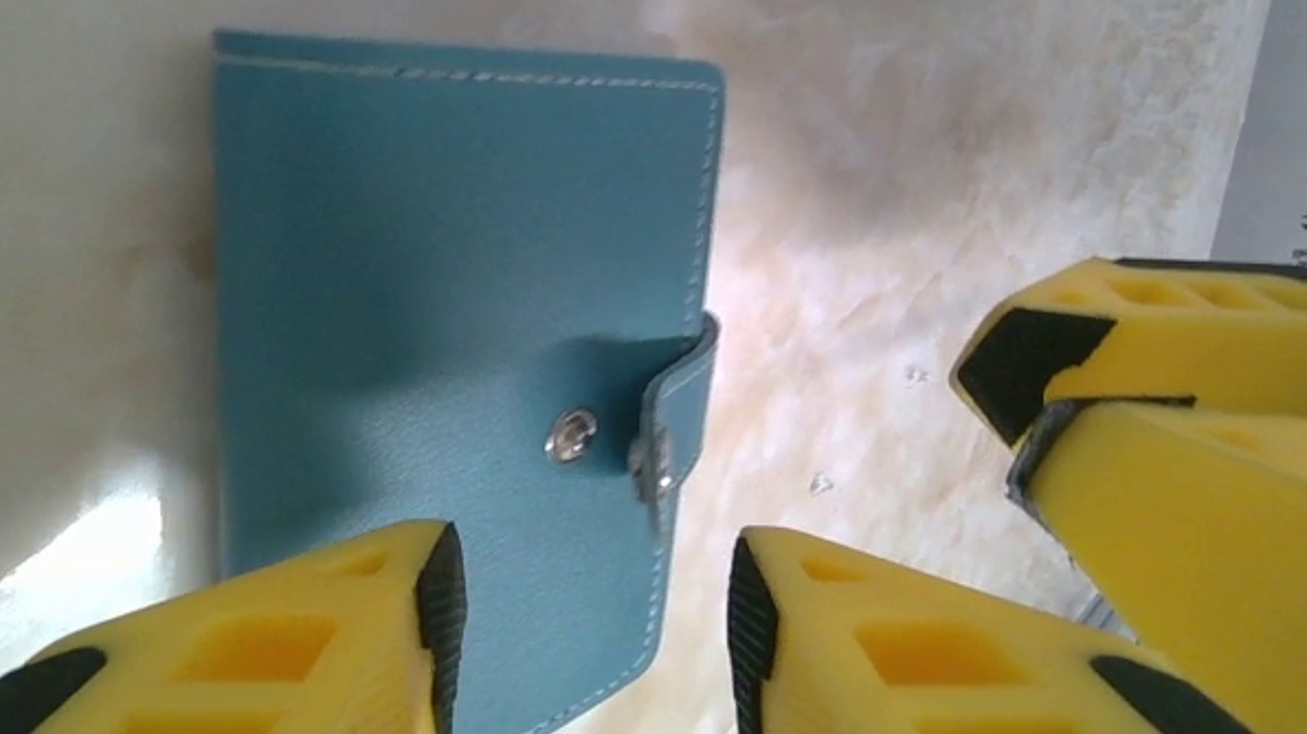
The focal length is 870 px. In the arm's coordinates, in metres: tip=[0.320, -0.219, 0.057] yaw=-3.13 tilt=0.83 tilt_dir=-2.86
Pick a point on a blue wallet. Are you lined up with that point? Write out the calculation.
Blue wallet: pixel (468, 335)
Going straight down, the gripper lands at: (446, 477)
Offset right in the image ≈ 0.004 m
Offset up in the image ≈ 0.019 m
Image right, in the arm's axes = (cos(yaw), sin(yaw)) = (cos(-3.13), sin(-3.13)) = (-1.000, -0.012)
Image up, in the arm's axes = (-sin(yaw), cos(yaw)) = (0.012, -1.000)
Move = offset right * image right + offset up * image up = 0.004 * (-1.000, -0.012) + 0.019 * (0.012, -1.000) = (-0.004, -0.019) m
New position = tip + move = (0.320, -0.219) + (-0.004, -0.019) = (0.316, -0.238) m
Length of the move = sqrt((-0.004)^2 + (-0.019)^2) = 0.019 m
Lined up (within 0.02 m)? 0.019 < 0.02, so yes
